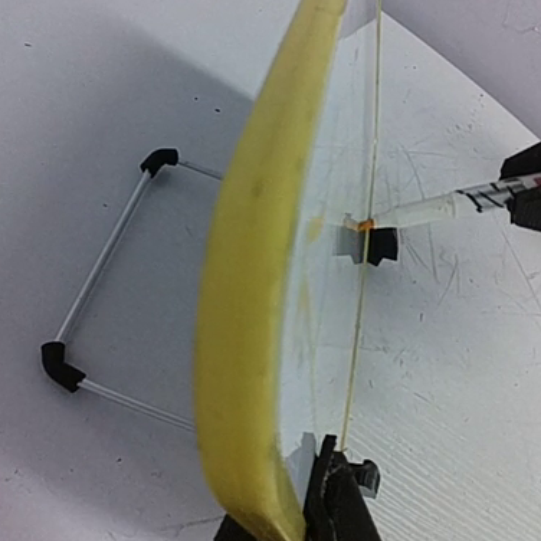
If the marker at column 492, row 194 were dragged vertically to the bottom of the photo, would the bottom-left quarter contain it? No
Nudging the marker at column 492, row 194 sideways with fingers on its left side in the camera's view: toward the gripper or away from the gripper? Away from the gripper
